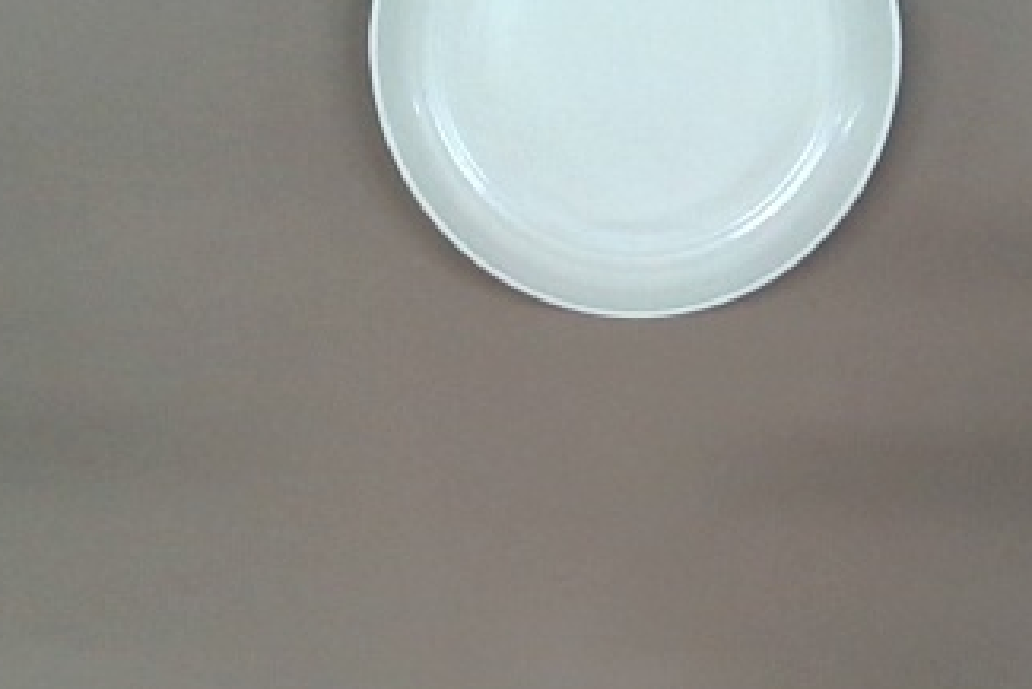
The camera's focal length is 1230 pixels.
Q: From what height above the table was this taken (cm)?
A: 49.3
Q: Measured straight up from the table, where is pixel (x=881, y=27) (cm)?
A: 1.7
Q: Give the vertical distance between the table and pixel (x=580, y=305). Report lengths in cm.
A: 1.9
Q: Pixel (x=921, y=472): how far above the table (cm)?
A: 0.0
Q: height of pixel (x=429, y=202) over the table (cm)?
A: 2.1
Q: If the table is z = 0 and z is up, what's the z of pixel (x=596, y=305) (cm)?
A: 1.8
